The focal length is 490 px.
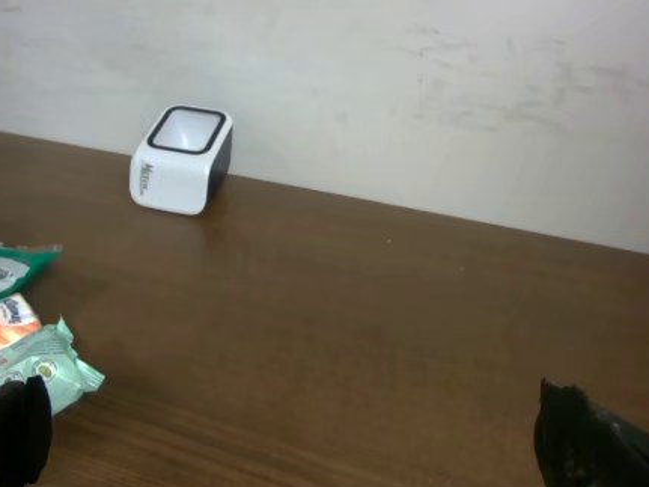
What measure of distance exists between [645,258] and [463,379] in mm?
366

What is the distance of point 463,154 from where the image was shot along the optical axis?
1.959 feet

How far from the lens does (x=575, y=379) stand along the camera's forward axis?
392mm

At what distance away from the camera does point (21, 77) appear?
63.9 cm

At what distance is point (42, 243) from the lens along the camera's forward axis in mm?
444

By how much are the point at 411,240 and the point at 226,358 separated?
0.915 ft

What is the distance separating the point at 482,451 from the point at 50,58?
2.214 ft

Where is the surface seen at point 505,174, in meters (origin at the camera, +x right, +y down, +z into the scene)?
(0.213, -0.083, 0.601)

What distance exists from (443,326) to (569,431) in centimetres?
34.6

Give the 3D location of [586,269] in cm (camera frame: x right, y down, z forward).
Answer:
(28.4, 2.8, 55.9)

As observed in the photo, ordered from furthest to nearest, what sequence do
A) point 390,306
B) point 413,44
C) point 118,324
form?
1. point 413,44
2. point 390,306
3. point 118,324

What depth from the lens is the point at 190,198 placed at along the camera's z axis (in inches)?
20.46

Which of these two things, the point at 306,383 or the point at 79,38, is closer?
the point at 306,383

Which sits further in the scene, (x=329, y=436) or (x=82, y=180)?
(x=82, y=180)

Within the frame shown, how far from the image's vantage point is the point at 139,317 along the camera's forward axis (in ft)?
1.23

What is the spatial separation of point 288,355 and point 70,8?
20.98 inches

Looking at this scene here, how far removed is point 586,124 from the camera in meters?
0.56

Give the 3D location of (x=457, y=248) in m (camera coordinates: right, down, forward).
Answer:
(0.145, 0.005, 0.558)

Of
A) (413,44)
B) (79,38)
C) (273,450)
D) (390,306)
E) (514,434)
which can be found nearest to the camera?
(273,450)

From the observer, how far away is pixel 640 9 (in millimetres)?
505

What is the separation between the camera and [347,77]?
1.889 feet

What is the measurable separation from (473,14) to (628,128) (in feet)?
0.69

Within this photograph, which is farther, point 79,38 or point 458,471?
point 79,38
